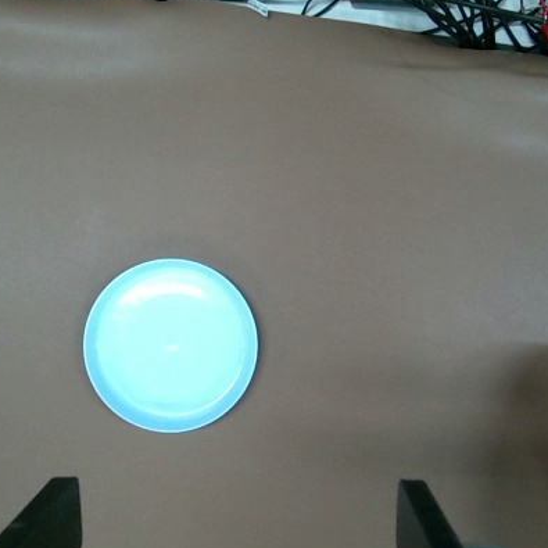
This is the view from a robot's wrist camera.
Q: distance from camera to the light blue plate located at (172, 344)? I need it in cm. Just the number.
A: 58.6
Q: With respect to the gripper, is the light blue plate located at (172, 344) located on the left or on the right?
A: left
